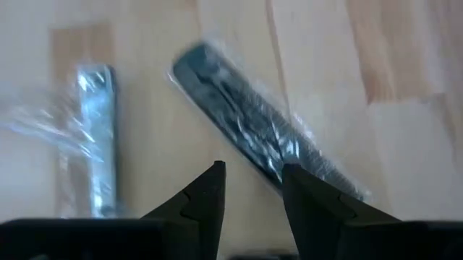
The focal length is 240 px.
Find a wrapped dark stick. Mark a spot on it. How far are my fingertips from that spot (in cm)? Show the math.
Where the fingertips would meet: at (254, 171), depth ≈ 10.9 cm
Wrapped dark stick: at (264, 145), depth ≈ 12.5 cm
Ahead = object depth − fingertip depth = 12.5 − 10.9 = 1.6 cm
Right of the fingertips ≈ 0.7 cm
Down from the fingertips ≈ -1.1 cm
Straight-line distance = √(ahead² + right² + down²) = √(1.6² + 0.7² + (-1.1)²) = 2.1 cm
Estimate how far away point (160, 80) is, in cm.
13.2
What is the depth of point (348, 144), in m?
0.126
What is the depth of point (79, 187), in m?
0.125
